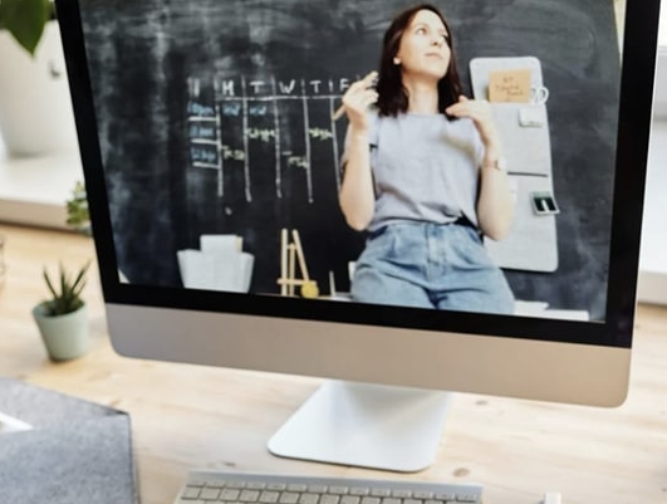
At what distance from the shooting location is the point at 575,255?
897 mm

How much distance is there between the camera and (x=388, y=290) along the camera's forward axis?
958 mm

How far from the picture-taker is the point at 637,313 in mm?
1255

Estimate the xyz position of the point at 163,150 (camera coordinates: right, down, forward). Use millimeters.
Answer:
(-162, -97, 998)

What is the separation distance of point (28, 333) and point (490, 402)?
1.94 ft

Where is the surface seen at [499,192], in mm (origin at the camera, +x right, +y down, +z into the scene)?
(142, -51, 896)

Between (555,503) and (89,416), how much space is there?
495 millimetres

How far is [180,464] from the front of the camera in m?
1.02

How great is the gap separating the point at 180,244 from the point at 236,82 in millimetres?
174

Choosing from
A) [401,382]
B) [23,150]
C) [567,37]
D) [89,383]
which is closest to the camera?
[567,37]

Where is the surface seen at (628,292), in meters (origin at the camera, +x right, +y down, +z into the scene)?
(0.25, 0.03, 0.89)

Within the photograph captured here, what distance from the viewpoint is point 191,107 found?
3.20ft

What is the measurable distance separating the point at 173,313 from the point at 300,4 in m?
0.34

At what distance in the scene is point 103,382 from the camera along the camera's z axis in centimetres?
119

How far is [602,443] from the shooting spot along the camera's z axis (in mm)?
1019

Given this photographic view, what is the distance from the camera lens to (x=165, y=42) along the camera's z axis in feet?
3.15

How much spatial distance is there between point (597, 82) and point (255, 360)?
0.43 meters

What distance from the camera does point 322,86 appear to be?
92 centimetres

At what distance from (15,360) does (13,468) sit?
273 millimetres

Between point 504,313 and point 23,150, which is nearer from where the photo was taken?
point 504,313

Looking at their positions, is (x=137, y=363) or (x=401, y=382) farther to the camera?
(x=137, y=363)

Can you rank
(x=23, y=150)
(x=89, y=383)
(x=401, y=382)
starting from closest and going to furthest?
(x=401, y=382) → (x=89, y=383) → (x=23, y=150)
